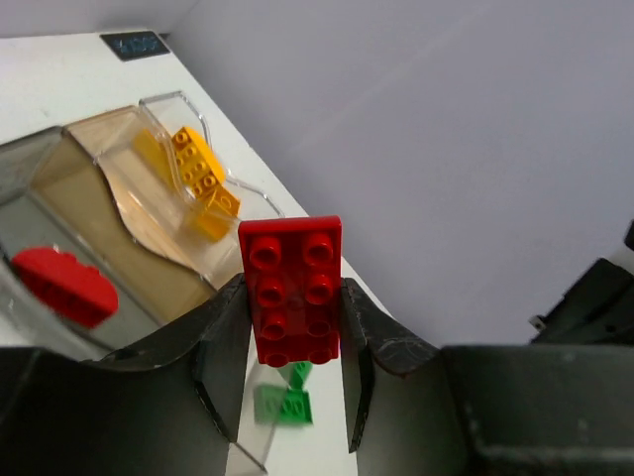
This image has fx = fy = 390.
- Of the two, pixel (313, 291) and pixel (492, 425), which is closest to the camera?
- Pixel (492, 425)
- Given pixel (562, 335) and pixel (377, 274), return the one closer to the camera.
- Pixel (562, 335)
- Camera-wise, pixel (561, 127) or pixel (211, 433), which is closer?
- Pixel (211, 433)
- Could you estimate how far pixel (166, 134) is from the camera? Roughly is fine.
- Roughly 31 centimeters
